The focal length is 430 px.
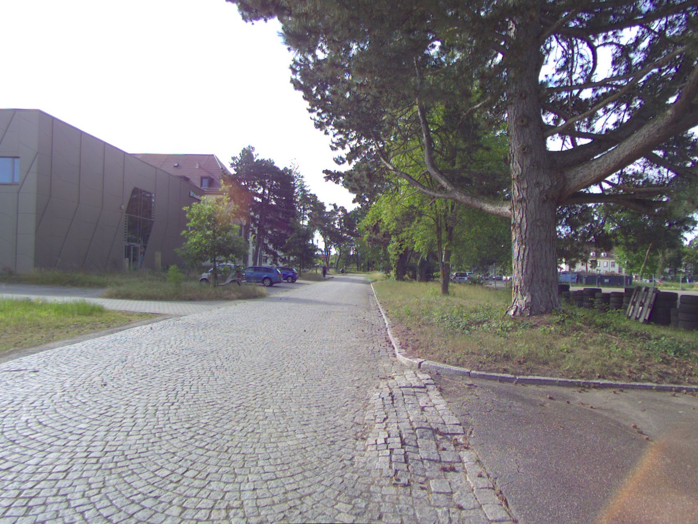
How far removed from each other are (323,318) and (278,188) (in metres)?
51.1

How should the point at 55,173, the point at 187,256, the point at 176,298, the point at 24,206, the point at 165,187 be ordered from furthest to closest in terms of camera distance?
the point at 165,187 > the point at 55,173 > the point at 24,206 > the point at 187,256 > the point at 176,298

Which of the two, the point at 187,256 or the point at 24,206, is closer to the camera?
the point at 187,256

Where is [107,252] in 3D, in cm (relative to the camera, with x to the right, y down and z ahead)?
(-1920, -72, 3330)

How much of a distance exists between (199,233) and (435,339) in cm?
1690

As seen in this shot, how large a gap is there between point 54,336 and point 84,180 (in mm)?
27289

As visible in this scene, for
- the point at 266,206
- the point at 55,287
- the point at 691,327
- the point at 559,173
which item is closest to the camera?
the point at 559,173

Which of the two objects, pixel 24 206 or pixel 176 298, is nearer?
pixel 176 298

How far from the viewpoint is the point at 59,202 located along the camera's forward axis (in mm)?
27938

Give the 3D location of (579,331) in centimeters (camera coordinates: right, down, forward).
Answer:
(430, 125, 820)

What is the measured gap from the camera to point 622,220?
46.9 ft

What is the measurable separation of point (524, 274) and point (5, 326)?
36.3 feet

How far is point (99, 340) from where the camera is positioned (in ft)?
24.7

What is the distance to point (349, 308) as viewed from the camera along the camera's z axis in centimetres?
1526

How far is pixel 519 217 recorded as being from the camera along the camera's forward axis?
9641 millimetres

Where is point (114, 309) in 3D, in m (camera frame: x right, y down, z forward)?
(-6.95, 1.35, 12.46)

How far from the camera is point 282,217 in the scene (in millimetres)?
63521

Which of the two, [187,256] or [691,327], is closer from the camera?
[691,327]

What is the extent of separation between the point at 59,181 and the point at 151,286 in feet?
55.4

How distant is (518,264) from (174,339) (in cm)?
737

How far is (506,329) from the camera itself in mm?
8208

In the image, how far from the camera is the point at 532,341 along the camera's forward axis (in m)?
7.34

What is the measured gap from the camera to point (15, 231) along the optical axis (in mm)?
25688
